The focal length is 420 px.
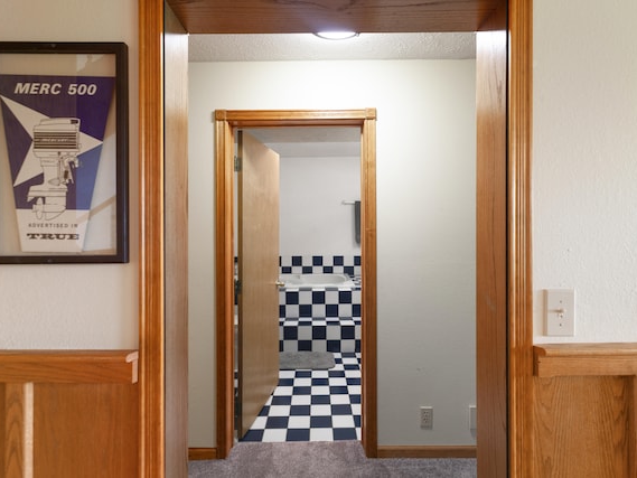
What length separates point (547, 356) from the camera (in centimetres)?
98

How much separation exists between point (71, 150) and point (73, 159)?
2 centimetres

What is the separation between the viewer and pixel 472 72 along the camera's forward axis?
2.39 meters

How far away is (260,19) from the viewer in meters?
1.18

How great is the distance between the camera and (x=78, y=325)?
1.06 m

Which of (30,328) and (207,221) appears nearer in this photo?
(30,328)

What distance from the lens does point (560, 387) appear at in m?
1.01

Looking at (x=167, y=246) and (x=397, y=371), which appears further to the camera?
(x=397, y=371)

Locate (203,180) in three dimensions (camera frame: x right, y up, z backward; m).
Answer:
(-0.67, 0.34, -2.44)

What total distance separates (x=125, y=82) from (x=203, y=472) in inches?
81.6

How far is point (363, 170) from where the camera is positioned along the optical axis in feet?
7.89

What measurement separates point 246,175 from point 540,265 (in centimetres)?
208

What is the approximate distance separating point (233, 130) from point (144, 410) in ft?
6.04

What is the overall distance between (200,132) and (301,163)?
3011 millimetres

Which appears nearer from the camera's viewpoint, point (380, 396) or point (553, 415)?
point (553, 415)

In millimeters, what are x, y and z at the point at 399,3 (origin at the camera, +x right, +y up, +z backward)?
(212, 616, -1085)

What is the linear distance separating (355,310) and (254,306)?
1968mm

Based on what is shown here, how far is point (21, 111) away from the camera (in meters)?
1.05

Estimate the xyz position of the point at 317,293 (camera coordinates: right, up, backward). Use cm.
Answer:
(-1, -61, -462)

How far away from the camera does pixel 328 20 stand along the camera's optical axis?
118 cm

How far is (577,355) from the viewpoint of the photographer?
98 centimetres
